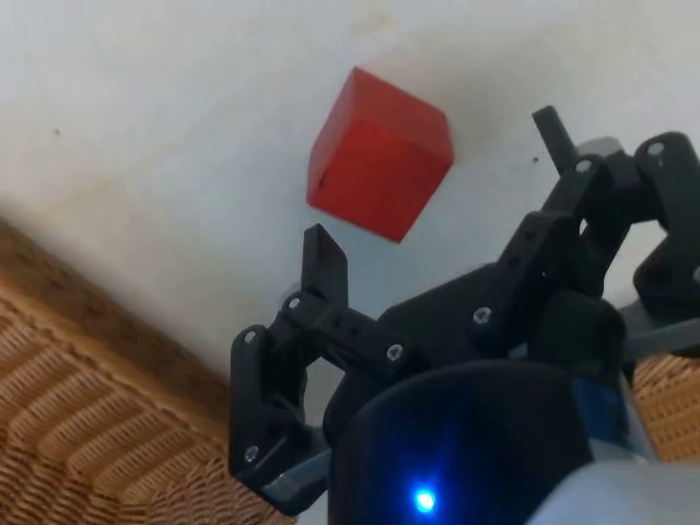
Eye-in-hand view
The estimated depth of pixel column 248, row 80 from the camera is 30.9cm.
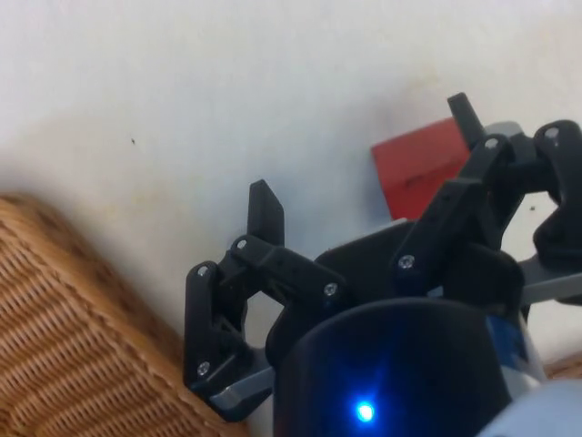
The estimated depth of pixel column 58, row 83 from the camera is 29.5cm.
